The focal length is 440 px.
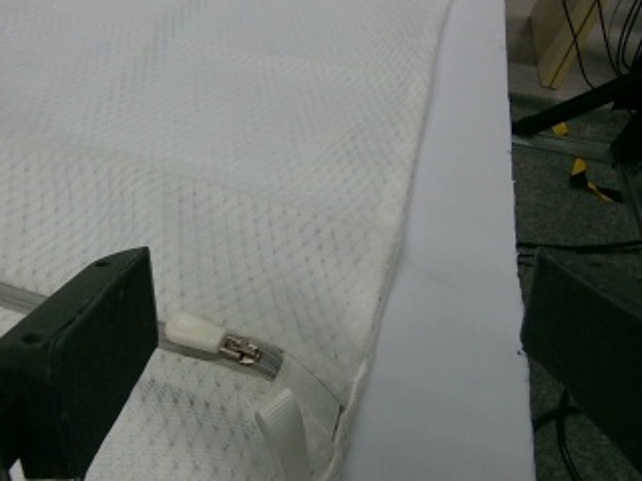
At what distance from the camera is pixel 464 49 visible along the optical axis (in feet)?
1.041

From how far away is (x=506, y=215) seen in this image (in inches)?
8.41

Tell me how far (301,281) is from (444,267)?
6.2 cm

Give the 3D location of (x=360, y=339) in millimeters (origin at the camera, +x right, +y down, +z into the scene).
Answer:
(14, 37, 164)

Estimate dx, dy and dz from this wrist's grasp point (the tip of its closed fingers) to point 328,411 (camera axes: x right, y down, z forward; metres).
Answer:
(-0.001, 0.051, 0.033)

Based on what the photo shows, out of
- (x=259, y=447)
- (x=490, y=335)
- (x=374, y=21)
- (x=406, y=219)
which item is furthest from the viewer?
(x=374, y=21)

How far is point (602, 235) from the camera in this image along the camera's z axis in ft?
3.548

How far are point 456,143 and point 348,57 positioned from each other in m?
0.104

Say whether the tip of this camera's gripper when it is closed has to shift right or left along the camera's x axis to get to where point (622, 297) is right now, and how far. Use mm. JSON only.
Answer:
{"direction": "right", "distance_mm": 47}

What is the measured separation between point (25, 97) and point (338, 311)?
224 mm

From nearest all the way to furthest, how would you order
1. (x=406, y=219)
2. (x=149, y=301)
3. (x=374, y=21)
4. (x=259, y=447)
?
1. (x=149, y=301)
2. (x=259, y=447)
3. (x=406, y=219)
4. (x=374, y=21)

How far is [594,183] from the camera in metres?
1.191

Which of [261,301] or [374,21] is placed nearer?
[261,301]

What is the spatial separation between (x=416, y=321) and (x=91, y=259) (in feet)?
0.441

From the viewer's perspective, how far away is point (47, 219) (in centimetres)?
18.7

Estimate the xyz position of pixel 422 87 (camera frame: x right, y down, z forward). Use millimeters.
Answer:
(64, -98, 280)

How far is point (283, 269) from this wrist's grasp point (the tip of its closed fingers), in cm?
7.1

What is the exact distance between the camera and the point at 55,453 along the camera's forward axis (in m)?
0.061

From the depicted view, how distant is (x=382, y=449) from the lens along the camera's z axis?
0.140 metres

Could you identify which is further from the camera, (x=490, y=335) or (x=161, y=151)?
(x=161, y=151)

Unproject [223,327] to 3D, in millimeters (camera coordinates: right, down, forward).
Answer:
(-36, 32, 160)

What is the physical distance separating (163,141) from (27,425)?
0.191 m

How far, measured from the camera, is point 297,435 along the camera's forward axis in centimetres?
13.2

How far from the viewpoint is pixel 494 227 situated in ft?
0.681

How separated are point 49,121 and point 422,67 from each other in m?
0.232

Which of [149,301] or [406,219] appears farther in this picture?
[406,219]

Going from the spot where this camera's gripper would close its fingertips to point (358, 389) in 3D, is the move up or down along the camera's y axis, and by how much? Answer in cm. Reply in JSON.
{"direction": "down", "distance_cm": 4.5}
